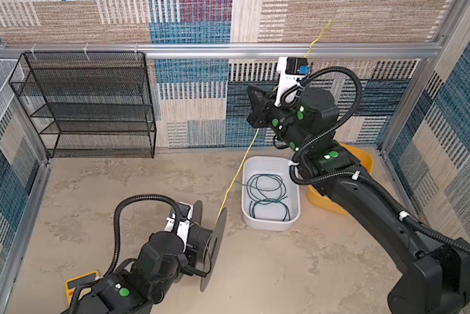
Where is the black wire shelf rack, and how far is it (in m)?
(81, 104), 1.123 m
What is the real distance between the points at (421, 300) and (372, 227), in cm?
12.0
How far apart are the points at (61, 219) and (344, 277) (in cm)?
81.7
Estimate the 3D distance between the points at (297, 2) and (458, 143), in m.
0.558
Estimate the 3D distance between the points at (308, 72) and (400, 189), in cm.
74.5
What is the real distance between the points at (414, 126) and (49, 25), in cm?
110.5
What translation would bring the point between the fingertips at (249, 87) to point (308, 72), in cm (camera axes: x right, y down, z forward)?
8.9, 0.6, -12.3
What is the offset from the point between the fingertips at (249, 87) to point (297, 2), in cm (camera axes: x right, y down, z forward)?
13.8, -25.0, 13.0
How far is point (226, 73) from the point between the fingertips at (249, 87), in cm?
31.9
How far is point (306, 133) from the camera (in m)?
0.628
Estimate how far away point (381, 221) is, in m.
0.532
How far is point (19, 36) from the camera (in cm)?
94.9
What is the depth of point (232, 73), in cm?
106.6
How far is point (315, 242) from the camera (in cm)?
100.0
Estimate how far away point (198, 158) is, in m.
1.225
